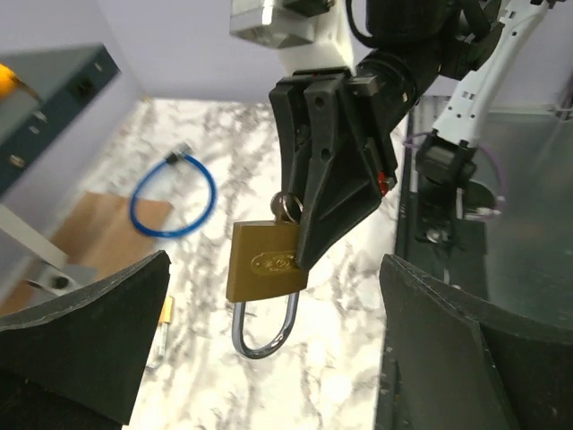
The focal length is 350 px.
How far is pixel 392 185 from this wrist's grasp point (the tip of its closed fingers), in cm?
14.8

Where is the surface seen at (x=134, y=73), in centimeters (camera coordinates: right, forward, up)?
(-42.4, 95.7, 40.2)

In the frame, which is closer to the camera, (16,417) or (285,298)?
(16,417)

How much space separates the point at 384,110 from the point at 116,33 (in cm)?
90.1

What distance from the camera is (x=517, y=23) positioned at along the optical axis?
1.418 ft

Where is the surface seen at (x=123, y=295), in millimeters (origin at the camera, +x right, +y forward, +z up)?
(-51, 108, -24)

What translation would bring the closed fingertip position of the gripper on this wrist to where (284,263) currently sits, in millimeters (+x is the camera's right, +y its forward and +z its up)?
(3, 89, -11)

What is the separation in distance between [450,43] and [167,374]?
0.546 m

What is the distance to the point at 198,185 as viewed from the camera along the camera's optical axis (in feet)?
2.467

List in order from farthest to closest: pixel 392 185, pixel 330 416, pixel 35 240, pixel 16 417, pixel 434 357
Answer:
pixel 35 240 > pixel 330 416 > pixel 392 185 > pixel 434 357 > pixel 16 417

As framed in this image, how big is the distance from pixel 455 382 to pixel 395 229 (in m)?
0.561

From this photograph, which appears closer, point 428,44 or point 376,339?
point 428,44

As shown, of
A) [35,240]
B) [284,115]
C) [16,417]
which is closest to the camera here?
[16,417]

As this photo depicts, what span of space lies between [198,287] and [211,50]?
0.584 meters

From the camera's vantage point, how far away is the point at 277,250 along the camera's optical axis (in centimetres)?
23.2

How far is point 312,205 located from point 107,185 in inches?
27.77

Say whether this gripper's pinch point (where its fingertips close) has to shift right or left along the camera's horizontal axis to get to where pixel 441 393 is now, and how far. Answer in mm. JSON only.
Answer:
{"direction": "right", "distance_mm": 46}

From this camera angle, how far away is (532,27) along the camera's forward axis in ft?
1.427

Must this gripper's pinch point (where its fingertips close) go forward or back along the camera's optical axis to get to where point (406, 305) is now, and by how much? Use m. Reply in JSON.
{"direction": "back", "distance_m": 0.032}

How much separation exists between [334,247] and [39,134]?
1.484ft

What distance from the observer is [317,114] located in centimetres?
22.0

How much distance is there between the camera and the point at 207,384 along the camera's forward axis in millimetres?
508

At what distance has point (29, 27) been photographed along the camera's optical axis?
66.9 cm

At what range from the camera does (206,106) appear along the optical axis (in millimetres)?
927

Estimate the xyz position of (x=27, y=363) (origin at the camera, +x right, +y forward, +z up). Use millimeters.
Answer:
(-52, 69, -29)

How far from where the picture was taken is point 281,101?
0.238m

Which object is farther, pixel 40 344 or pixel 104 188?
pixel 104 188
